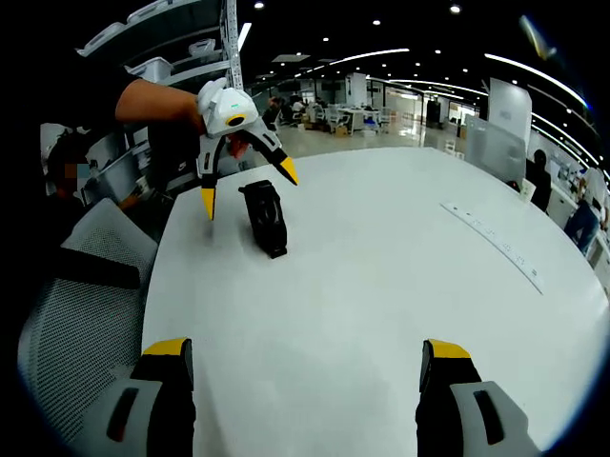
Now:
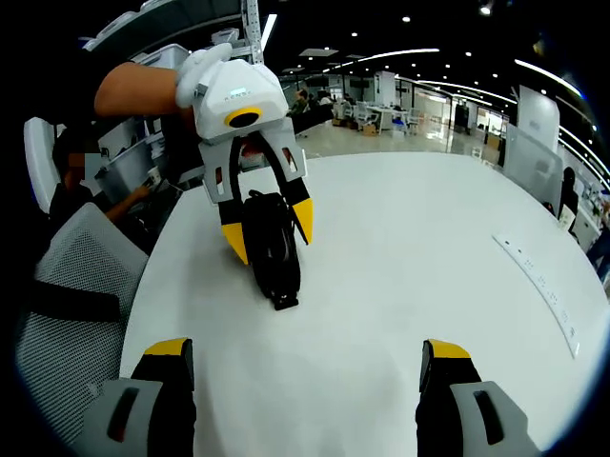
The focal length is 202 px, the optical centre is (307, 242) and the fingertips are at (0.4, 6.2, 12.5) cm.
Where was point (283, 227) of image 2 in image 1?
[273, 196]
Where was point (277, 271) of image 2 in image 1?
[270, 231]
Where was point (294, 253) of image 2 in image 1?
[282, 218]
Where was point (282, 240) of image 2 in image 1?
[273, 206]
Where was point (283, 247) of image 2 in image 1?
[274, 212]
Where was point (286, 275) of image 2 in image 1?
[278, 236]
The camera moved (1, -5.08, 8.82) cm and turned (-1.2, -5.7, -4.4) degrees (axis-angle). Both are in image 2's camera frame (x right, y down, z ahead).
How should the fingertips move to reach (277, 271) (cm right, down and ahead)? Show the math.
Match in image 1: (270, 231)
Lens distortion: small
Without the rotation = (270, 231) rotated by (1.2, 5.7, 4.4) degrees = (292, 225)
Shift in y = 225 − 271 = -46 px
Pixels from centre = 225 − 242 = -17 px
Depth = (focal length × move down − pixels from centre × move ahead) ÷ shift = (202 × (-5.08) − (-17) × 8.82) ÷ (-46) = (-1026.16 − (-149.94)) ÷ (-46) = -876.22 ÷ (-46) = 19.0 cm
Right of the camera ≈ -2.9 cm
Down from the camera ≈ 2.9 cm
Offset = (right, down, depth) − fingertips = (-2.9, 2.9, 19.0) − (0.4, 6.2, 12.5) = (-3.3, -3.3, 6.5) cm
Between the fingers? no
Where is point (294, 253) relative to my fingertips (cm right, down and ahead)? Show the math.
Match in image 1: (282, 218)
Lens distortion: small
Without the rotation = (282, 218) rotated by (1.2, 5.7, 4.4) degrees = (304, 213)
Shift in y = 213 − 253 = -40 px
Pixels from centre = 213 − 242 = -29 px
Depth = (focal length × move down − pixels from centre × move ahead) ÷ shift = (202 × (-5.08) − (-29) × 8.82) ÷ (-40) = (-1026.16 − (-255.78)) ÷ (-40) = -770.38 ÷ (-40) = 19.3 cm
Right of the camera = (x − centre x) × depth ÷ focal length = (294 − 307) × 19.3 ÷ 202 = -1.2 cm
Down from the camera = (y − centre y) × depth ÷ focal length = (253 − 242) × 19.3 ÷ 202 = 1.1 cm
Offset = (right, down, depth) − fingertips = (-1.2, 1.1, 19.3) − (0.4, 6.2, 12.5) = (-1.6, -5.1, 6.8) cm
Between the fingers? no
